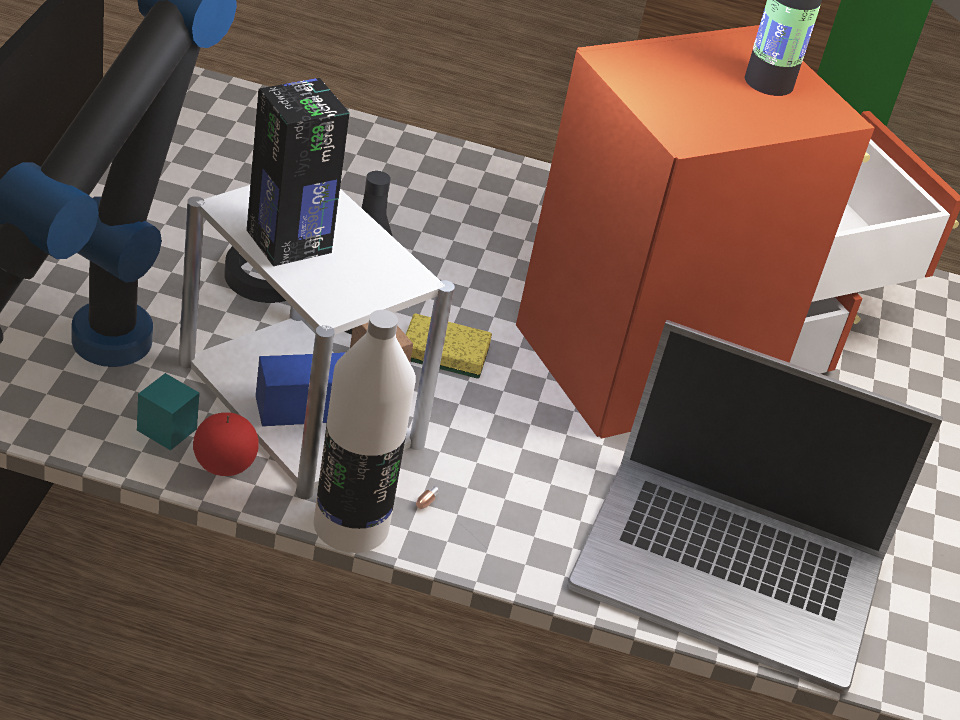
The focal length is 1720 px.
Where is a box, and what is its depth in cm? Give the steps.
Pixel: (296, 170)
Endpoints: (289, 262), (305, 80)
Size in pixels = √((305 - 289)² + (262 - 80)²) = 183 px
Real size ≈ 20.6 cm
Distance = focal length × real size / size in pixels = 1720 × 20.6 / 183 = 193.6 cm
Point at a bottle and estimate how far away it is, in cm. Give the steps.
Pixel: (364, 439)
Endpoints: (326, 424), (405, 437)
Size in pixels = √((405 - 326)² + (437 - 424)²) = 80 px
Real size ≈ 8.8 cm
Distance = focal length × real size / size in pixels = 1720 × 8.8 / 80 = 189.2 cm
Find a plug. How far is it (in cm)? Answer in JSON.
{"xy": [427, 498], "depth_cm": 202.0}
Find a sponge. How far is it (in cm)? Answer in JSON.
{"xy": [457, 348], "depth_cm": 221.7}
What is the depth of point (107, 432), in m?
2.041
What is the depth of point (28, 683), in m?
2.741
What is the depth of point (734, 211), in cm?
199.5
